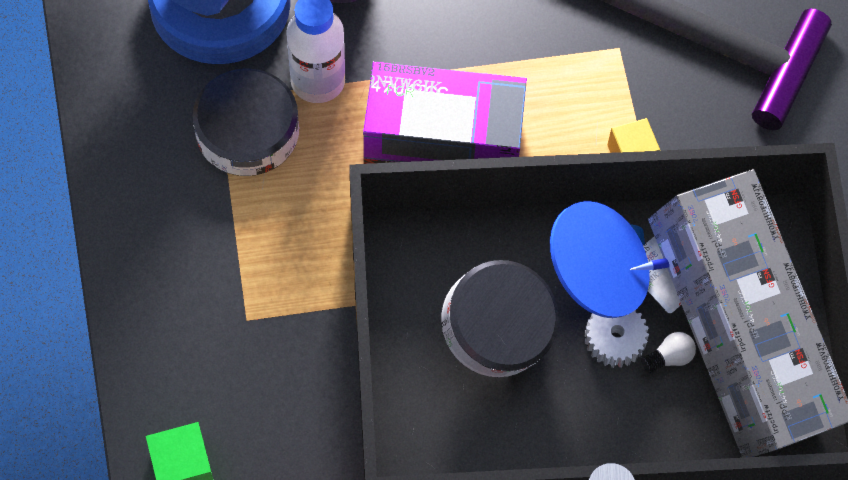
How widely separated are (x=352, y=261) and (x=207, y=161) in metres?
0.149

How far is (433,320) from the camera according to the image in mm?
1450

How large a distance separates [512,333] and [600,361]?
0.324ft

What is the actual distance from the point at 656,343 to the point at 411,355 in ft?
0.632

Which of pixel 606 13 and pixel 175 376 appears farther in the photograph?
pixel 606 13

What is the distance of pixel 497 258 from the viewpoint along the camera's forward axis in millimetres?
1474

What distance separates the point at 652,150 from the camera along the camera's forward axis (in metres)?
1.486

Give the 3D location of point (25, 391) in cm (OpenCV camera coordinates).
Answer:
(-49.8, 18.9, 230.2)

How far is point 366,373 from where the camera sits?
135.4 cm

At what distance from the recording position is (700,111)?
1.537 metres

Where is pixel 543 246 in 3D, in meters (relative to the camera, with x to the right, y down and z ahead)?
(0.096, 0.005, 1.479)

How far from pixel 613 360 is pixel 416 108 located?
251 millimetres

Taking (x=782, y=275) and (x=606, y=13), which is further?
(x=606, y=13)

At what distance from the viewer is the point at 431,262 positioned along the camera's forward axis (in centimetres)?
147.1

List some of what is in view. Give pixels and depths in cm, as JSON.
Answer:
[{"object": "can", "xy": [246, 122], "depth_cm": 148.3}]

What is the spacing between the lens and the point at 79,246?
1.473 metres

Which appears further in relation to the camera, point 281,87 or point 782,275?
point 281,87

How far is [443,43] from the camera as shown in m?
1.559
